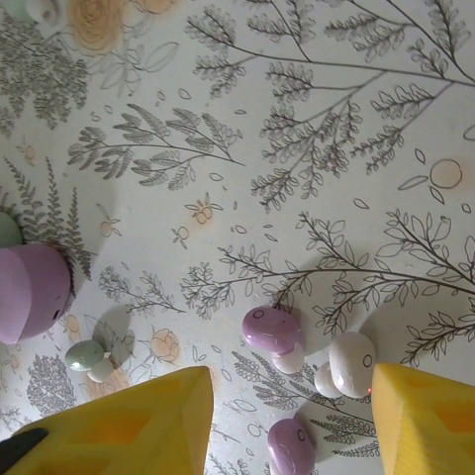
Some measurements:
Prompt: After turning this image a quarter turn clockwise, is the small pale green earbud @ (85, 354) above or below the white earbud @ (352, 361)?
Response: above

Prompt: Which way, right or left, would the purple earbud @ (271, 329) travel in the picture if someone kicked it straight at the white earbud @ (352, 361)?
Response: right

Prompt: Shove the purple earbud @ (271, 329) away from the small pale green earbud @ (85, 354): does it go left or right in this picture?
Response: right

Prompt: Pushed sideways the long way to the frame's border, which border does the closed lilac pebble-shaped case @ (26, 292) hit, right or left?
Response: right

